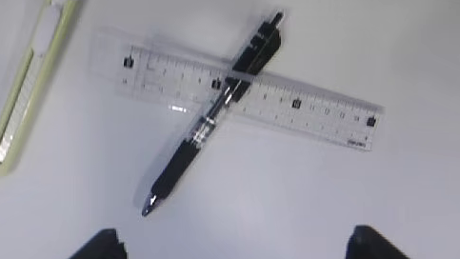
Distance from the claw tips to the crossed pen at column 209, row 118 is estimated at 6.2 in.
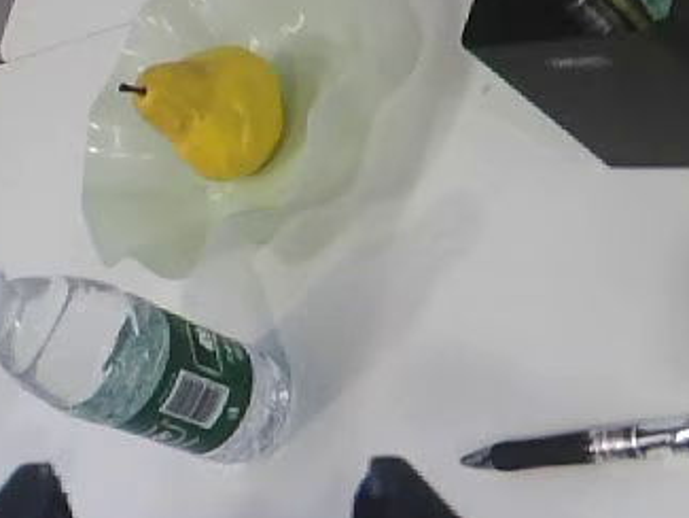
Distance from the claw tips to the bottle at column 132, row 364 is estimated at 12.7 in.
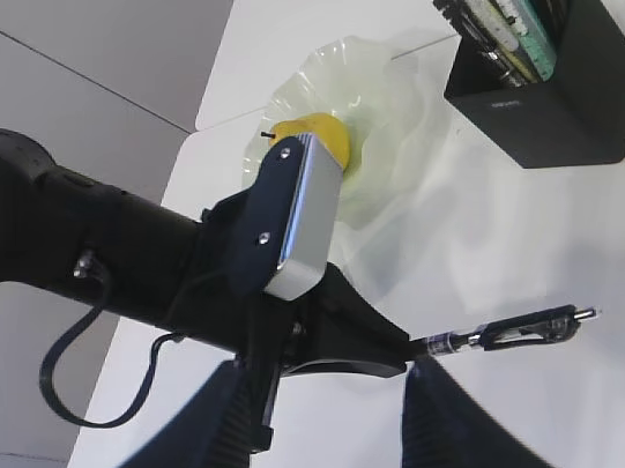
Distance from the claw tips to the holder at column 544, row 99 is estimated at 10.4 in.
